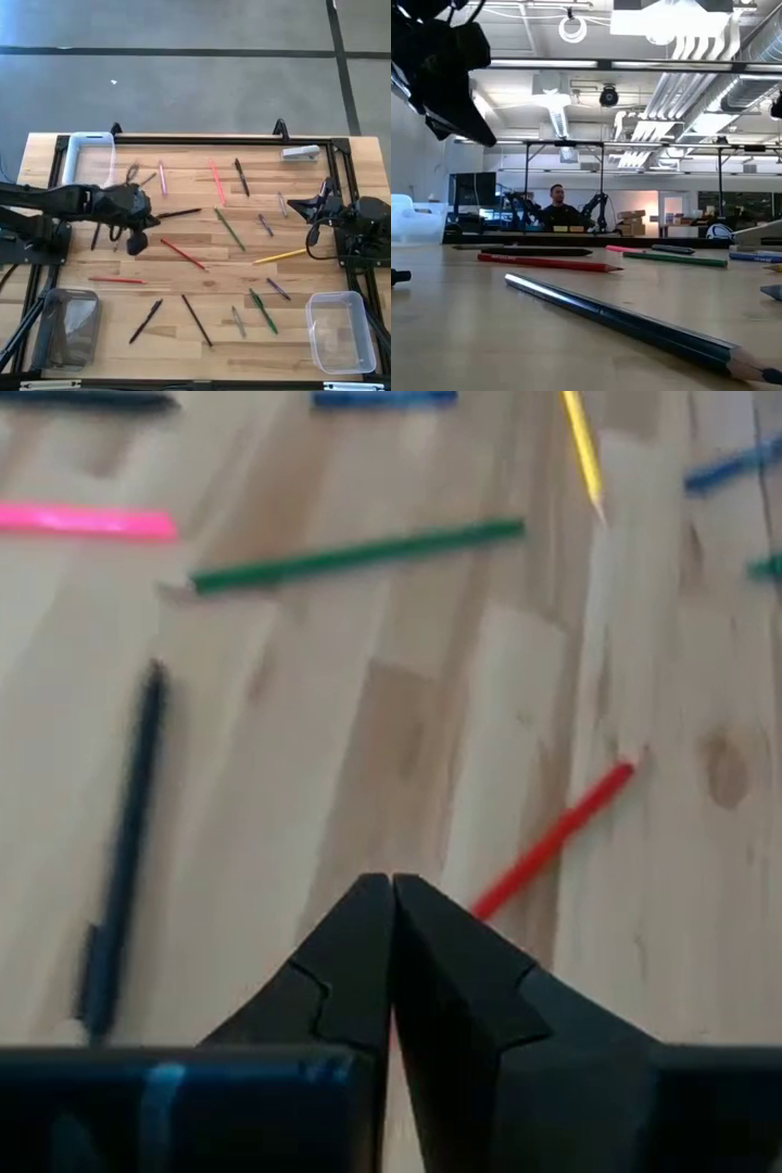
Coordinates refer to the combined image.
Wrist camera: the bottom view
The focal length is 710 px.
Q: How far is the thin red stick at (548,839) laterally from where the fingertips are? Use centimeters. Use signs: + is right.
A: 6.8
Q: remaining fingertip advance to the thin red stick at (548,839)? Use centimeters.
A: 14.3
